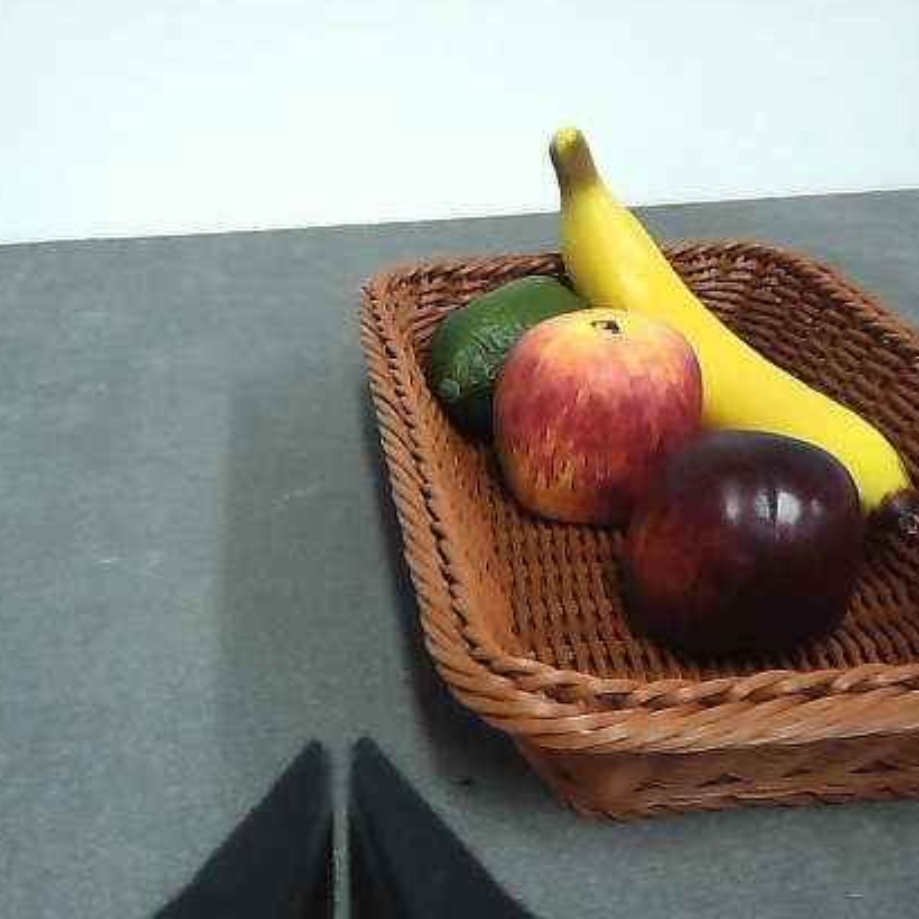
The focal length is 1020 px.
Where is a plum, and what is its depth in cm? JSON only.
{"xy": [745, 536], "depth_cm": 26.6}
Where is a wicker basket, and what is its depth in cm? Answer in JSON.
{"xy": [684, 729], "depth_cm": 20.7}
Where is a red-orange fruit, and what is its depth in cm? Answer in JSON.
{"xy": [595, 415], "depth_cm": 32.3}
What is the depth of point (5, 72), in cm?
63.9
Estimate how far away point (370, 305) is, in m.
0.409
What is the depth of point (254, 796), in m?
0.272
